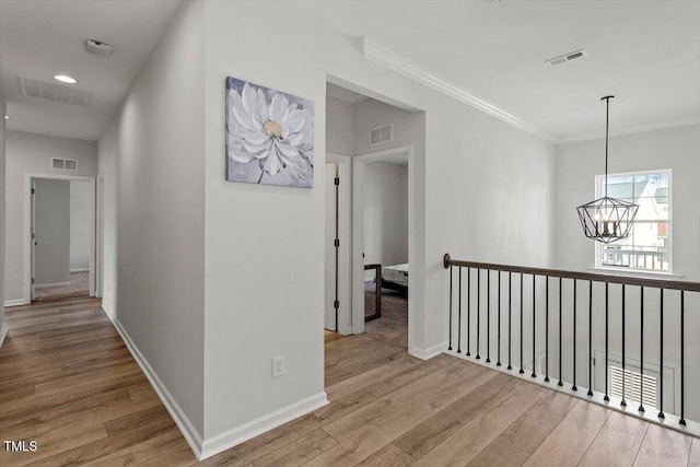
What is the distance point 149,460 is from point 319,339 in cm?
115

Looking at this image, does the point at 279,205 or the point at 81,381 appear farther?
the point at 81,381

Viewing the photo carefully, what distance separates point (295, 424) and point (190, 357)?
78cm

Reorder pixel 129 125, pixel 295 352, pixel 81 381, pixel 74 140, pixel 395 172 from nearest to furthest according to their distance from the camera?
1. pixel 295 352
2. pixel 81 381
3. pixel 129 125
4. pixel 74 140
5. pixel 395 172

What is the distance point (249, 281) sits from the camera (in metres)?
2.10

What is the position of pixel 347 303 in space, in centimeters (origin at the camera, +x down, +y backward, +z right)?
(82, -409, -3)

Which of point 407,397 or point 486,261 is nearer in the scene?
point 407,397

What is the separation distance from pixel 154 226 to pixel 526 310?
488cm

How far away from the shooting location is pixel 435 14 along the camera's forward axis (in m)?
2.43

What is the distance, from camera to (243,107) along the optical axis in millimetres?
2037

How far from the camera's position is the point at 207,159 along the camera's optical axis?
1.93m

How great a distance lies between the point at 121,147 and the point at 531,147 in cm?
537

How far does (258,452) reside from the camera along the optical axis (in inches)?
76.9

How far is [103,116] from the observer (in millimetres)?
4520

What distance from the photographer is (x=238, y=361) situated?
81.0 inches

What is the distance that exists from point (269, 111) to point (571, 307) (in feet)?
19.5

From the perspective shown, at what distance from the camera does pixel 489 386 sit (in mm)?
2799

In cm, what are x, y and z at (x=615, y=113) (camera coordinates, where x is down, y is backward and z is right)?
(-155, -451, 342)

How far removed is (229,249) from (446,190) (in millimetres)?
2393

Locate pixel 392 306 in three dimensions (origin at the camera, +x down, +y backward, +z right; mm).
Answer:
(1180, -5633, 678)

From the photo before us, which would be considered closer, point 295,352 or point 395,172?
point 295,352

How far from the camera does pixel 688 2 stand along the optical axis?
2281 mm

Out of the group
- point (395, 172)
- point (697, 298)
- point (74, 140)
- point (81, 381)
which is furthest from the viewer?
point (395, 172)
